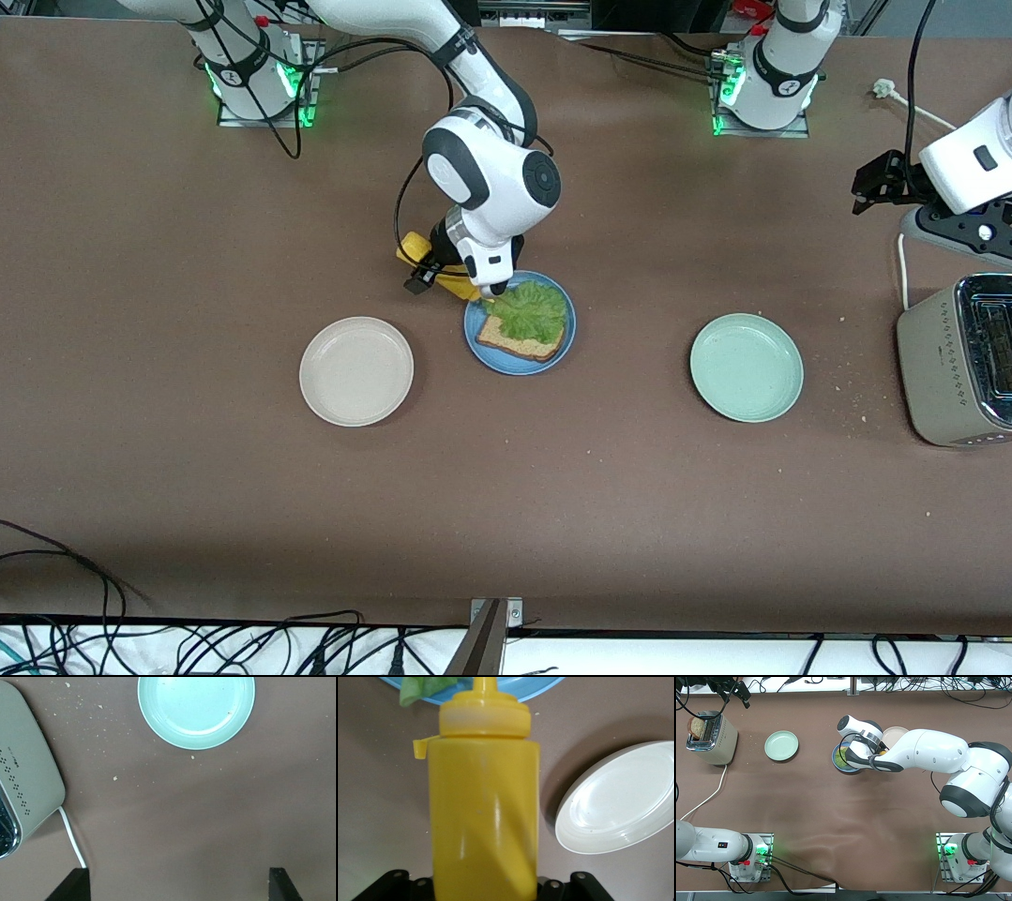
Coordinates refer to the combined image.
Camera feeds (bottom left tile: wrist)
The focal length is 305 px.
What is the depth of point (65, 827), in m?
0.587
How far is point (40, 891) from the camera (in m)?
0.624
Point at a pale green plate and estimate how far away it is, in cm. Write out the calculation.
Location: (196, 689)
Edge pixels: (137, 690), (255, 690)
Apparent size = 255 - 137 = 118 px
Real size ≈ 19.9 cm
Depth = focal length · real size / apparent size = 305 · 19.9 / 118 = 51.4 cm
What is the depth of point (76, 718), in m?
0.536
